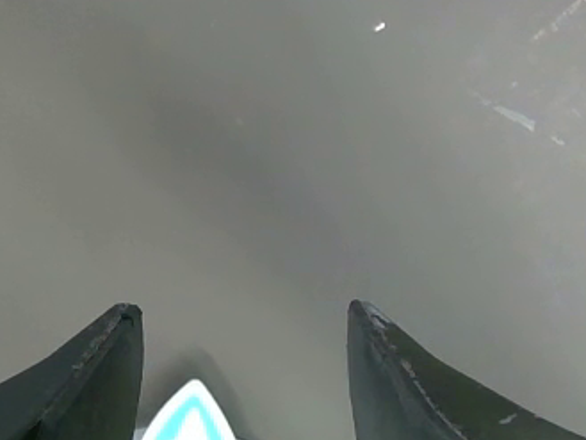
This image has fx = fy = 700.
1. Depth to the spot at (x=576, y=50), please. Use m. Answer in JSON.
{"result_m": 0.251}
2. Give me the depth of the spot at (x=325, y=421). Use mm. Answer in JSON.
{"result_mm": 337}
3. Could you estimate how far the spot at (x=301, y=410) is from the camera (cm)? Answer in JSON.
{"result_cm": 33.8}
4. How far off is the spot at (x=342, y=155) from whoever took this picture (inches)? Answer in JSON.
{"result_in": 11.2}
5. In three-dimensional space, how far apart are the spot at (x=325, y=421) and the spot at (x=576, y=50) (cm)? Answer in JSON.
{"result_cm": 19.7}
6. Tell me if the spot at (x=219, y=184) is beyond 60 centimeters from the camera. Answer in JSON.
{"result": false}
